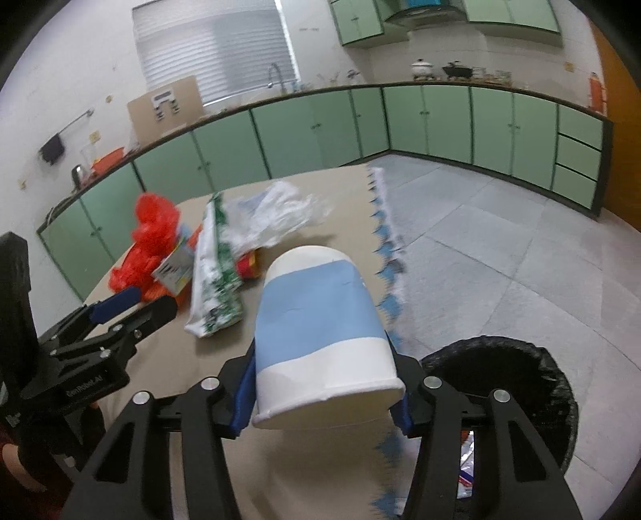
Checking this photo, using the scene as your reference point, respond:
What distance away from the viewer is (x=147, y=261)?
23.9 cm

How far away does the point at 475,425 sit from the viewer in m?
0.059

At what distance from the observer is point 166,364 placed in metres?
0.188

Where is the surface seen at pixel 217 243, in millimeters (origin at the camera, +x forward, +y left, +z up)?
(214, 96, 27)

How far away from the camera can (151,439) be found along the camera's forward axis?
0.047 metres

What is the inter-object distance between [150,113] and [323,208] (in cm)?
181.8

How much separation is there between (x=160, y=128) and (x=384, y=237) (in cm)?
183.7

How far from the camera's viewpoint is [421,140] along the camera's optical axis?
6.337 ft

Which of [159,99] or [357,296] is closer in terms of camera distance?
[357,296]

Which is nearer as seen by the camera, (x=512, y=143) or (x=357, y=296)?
(x=357, y=296)

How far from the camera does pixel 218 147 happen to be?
1.397m

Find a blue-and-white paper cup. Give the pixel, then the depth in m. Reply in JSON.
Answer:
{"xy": [320, 327], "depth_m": 0.087}

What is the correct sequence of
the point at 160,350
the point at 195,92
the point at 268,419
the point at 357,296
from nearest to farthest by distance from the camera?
the point at 268,419, the point at 357,296, the point at 160,350, the point at 195,92

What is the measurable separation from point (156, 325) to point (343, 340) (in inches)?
4.77

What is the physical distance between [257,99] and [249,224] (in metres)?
1.838

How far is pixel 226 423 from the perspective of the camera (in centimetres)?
6.1

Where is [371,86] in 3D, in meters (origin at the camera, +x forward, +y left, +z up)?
(1.810, -0.485, 1.772)

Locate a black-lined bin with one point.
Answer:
(533,384)

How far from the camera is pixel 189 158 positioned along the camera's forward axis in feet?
4.322
